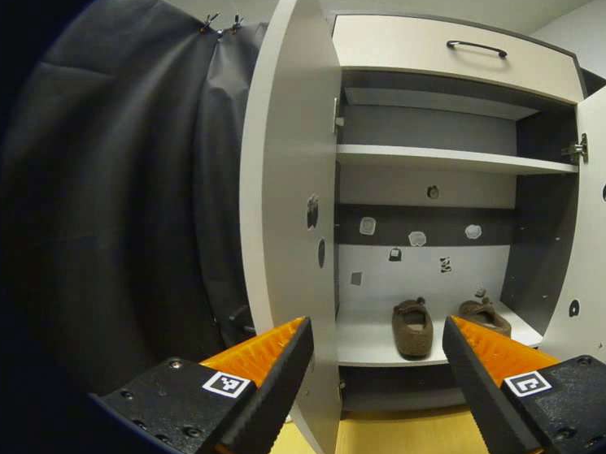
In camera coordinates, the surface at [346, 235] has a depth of 69 cm.
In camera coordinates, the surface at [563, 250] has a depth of 33 cm.
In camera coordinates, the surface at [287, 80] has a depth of 16 cm.
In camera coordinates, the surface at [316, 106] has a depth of 25 cm.
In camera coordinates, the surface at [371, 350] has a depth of 51 cm.
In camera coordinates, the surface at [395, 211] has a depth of 64 cm.
